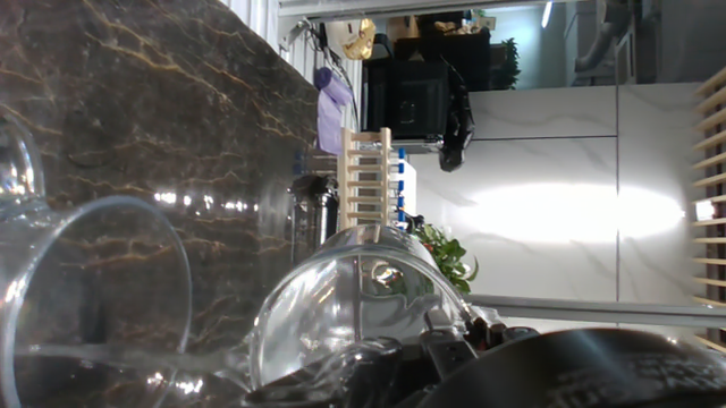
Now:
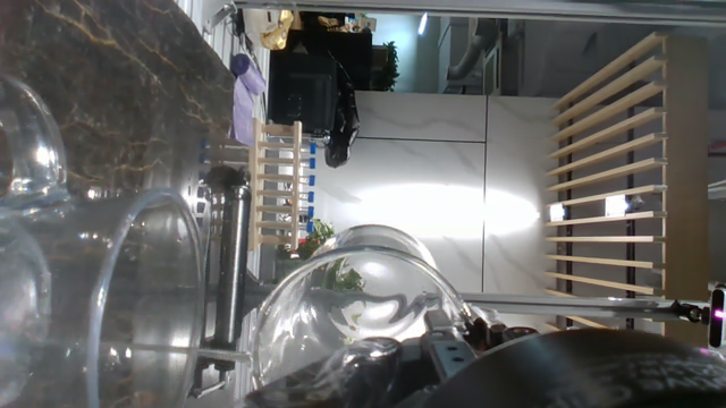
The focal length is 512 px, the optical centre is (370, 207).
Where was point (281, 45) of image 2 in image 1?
[367, 55]
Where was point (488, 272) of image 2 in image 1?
[624, 279]
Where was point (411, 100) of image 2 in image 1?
[531, 97]
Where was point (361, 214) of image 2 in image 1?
[476, 218]
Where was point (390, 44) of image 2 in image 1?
[510, 41]
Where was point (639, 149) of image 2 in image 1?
out of view
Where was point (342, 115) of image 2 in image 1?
[455, 118]
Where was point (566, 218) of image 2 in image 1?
[716, 216]
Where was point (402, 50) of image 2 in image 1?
[523, 46]
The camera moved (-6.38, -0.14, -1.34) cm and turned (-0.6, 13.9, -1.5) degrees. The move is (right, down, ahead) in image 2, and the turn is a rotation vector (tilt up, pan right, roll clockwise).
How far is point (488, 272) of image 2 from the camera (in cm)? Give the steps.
In image 1: (624, 279)
Lens distortion: small
Without the rotation = (624, 279) rotated by (0.6, -13.9, 1.5) degrees = (481, 272)
Shift in x = 481 − 488 = -7 px, too small to triangulate
Depth by eye ≈ 404.4 cm
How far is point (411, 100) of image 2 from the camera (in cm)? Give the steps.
In image 1: (531, 97)
Lens distortion: small
Without the rotation = (531, 97) rotated by (0.6, -13.9, 1.5) degrees = (405, 99)
Shift in x = 405 − 411 = -6 px, too small to triangulate
Depth by eye ≈ 420.9 cm
